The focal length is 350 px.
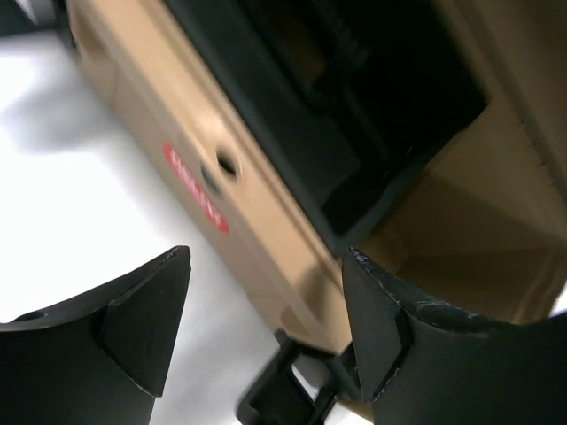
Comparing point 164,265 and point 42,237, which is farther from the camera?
point 42,237

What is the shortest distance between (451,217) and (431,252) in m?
0.05

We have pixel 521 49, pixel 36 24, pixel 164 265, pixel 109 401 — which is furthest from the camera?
pixel 36 24

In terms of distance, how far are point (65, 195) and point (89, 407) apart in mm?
242

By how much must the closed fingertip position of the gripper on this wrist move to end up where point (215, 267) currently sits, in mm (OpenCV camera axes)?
(-51, 31, 170)

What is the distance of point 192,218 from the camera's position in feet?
1.03

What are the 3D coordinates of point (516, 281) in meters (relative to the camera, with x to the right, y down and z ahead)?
(0.186, 0.051, 0.266)

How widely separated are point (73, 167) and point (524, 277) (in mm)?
365

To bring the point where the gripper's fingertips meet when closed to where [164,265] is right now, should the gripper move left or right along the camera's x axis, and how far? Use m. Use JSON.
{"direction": "left", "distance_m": 0.033}

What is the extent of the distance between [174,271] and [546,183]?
0.27 meters

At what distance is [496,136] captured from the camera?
0.26 metres

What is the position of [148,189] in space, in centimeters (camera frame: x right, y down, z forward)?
(-11.2, -2.3, 30.4)

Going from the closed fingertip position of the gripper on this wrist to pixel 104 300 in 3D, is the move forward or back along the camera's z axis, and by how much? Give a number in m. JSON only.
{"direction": "back", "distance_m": 0.062}

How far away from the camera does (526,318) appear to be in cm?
23.9

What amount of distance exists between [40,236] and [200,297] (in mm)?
134

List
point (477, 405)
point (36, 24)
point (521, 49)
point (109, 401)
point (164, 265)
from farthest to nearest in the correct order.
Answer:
point (36, 24) > point (521, 49) > point (164, 265) > point (109, 401) > point (477, 405)

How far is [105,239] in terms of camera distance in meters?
0.28

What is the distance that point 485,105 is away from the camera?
257mm

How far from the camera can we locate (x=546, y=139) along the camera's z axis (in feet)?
0.81

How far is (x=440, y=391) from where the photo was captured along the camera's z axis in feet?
0.20

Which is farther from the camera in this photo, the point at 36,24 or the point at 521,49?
the point at 36,24

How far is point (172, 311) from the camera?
0.413ft

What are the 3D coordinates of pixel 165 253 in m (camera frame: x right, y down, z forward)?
(-0.043, 0.015, 0.135)

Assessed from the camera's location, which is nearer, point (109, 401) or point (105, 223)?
point (109, 401)

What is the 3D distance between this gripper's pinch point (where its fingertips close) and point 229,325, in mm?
190

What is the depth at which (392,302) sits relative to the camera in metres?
0.09

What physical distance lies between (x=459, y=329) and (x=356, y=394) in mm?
206
